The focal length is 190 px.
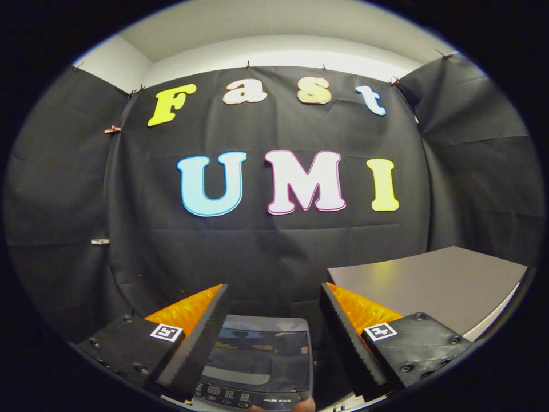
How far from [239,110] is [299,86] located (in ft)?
1.233

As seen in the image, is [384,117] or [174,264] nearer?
[174,264]

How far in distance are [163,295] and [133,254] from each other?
0.938 feet

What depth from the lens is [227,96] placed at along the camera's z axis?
0.823 m

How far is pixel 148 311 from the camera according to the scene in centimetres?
70.1

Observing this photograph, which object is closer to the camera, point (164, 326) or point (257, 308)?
point (164, 326)

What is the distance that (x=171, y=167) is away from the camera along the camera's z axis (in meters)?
0.779

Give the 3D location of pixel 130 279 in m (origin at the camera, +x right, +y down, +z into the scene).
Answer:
(-0.789, 0.446, 0.715)

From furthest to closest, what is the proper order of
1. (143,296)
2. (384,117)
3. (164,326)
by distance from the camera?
(384,117) → (143,296) → (164,326)

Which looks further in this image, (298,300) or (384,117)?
(384,117)

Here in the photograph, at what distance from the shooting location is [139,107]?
0.799m

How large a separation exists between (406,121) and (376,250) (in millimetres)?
879

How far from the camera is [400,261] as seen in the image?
1.072 feet

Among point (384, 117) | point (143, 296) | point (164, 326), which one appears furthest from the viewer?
point (384, 117)

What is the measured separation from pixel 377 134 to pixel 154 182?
1.164m

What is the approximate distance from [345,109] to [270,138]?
462 mm

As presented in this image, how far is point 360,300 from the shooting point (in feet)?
0.341

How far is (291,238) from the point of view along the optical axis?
0.765 m

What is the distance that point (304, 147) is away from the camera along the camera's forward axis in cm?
81.1

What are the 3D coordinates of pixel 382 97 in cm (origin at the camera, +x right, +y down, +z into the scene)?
(66.5, -78.8, 82.9)

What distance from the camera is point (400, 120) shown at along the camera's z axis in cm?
80.1

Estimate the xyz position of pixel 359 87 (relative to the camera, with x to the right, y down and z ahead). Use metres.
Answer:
(0.510, -0.835, 0.829)

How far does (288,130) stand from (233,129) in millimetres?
261
